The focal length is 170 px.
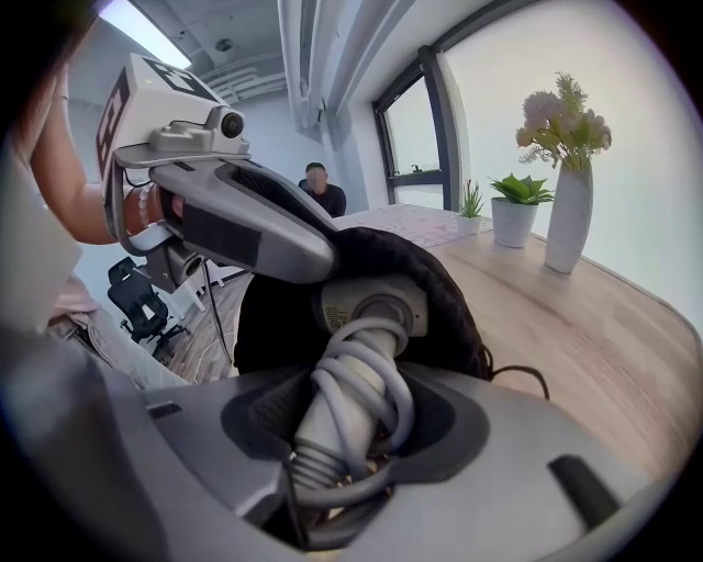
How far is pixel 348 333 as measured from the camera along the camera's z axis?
10.3cm

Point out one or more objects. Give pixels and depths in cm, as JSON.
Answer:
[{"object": "dryer", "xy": [363, 319], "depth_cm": 10.5}]

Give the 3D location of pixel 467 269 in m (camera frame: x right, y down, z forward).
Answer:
(0.198, -0.020, 0.261)

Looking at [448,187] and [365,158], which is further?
[365,158]

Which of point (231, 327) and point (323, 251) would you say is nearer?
point (323, 251)

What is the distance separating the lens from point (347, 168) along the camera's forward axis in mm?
1957

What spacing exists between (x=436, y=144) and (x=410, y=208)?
67.1 centimetres

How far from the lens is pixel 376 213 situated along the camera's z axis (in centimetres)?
85.6

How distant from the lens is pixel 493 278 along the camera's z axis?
0.734 ft

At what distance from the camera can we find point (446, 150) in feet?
2.61

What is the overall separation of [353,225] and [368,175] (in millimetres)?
1293

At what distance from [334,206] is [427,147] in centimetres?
99.9

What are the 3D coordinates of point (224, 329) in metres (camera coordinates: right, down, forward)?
(-1.475, 0.554, 1.560)

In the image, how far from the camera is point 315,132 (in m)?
1.97

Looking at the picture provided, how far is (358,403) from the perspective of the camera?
7.5 centimetres

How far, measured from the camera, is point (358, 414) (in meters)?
0.07

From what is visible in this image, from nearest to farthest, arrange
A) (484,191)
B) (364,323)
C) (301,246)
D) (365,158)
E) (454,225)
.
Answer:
(301,246)
(364,323)
(454,225)
(484,191)
(365,158)

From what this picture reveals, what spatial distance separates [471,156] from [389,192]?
1081 millimetres
